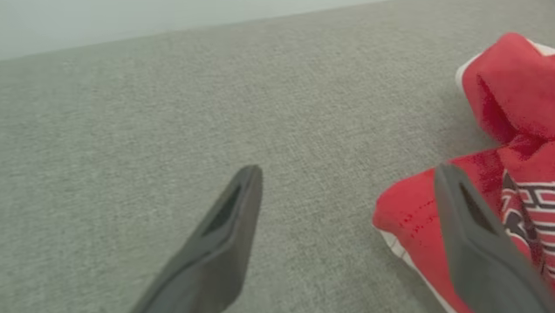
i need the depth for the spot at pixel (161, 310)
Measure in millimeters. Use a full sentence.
The camera is separated from the spot at pixel (161, 310) by 72 millimeters.
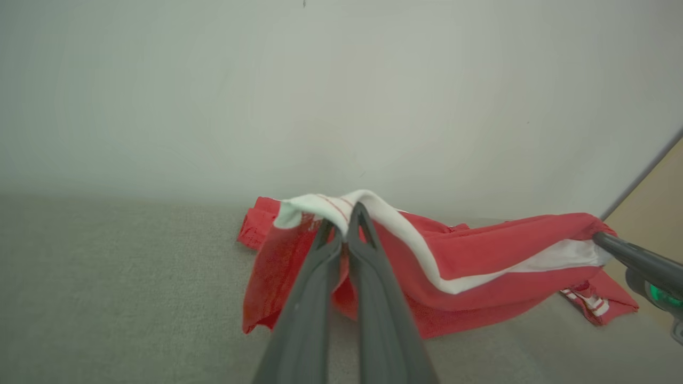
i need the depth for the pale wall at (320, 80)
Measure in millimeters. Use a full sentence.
The camera is separated from the pale wall at (320, 80) by 412 millimeters.
